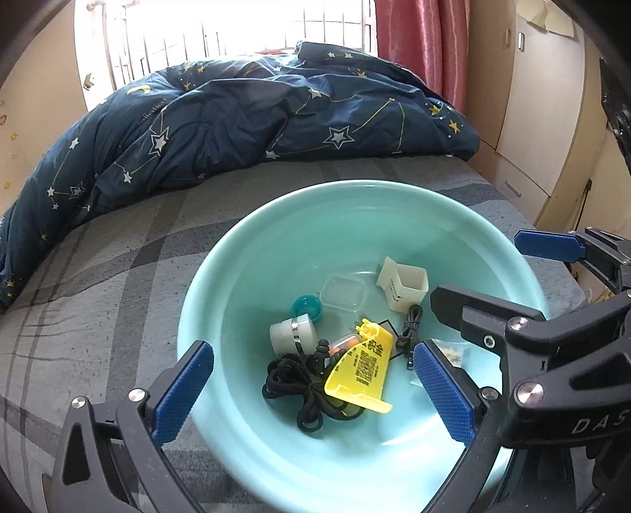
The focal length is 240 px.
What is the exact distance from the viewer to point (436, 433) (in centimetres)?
14.1

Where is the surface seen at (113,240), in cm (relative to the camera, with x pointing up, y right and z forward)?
(6.2, -37.9, 34.8)

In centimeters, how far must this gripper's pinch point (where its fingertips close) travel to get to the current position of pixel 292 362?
5.6

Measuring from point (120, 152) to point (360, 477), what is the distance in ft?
2.116

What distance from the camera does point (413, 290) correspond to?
0.679 ft

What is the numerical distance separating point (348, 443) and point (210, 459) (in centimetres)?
11.8

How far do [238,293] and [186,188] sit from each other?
359 millimetres

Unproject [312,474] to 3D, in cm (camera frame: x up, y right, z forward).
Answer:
(-11.0, 0.1, 10.0)

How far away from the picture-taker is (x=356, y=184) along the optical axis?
22.3cm

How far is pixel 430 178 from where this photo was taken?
0.398 metres

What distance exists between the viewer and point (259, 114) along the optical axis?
0.363 metres

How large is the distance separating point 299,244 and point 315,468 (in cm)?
18.8

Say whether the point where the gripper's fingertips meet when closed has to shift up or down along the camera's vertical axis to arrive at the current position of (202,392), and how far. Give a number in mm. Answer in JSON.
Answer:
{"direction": "down", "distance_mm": 31}

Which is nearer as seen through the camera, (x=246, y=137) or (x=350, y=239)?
(x=350, y=239)

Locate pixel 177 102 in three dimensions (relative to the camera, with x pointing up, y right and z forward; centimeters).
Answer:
(30.9, -24.1, 30.8)

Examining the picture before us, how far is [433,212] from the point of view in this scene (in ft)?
0.689

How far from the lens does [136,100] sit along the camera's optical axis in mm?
327

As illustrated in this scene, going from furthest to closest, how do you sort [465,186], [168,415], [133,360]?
[465,186]
[133,360]
[168,415]

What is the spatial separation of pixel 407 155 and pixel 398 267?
1.211ft

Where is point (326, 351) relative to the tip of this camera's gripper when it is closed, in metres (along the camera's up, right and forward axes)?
(-0.028, 0.013, 0.059)

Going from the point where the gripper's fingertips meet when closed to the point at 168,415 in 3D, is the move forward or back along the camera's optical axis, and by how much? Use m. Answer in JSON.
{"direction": "back", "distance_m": 0.067}

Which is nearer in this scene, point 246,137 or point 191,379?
point 191,379

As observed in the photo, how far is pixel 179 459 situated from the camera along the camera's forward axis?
0.472ft

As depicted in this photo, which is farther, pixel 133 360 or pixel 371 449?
pixel 133 360

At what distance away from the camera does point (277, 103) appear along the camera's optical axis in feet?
1.135

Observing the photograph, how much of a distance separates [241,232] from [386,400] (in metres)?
0.189

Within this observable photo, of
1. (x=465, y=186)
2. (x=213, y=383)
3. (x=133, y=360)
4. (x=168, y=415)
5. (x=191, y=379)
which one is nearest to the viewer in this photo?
(x=168, y=415)
